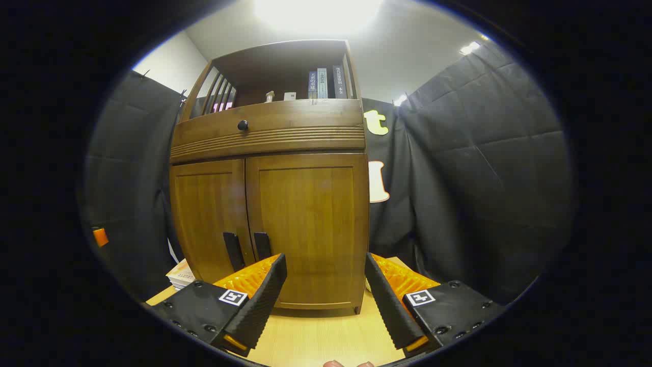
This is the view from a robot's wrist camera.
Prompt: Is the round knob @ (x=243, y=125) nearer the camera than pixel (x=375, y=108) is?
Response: yes

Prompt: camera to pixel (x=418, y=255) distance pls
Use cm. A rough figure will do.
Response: 82 cm from the camera.

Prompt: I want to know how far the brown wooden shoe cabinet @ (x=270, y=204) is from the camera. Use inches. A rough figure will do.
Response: The depth is 13 in.

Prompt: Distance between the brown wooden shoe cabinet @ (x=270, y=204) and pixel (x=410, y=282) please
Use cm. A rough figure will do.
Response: roughly 32 cm

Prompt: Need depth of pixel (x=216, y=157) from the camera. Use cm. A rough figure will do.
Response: Estimated at 33 cm.

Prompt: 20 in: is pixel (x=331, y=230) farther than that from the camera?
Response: no

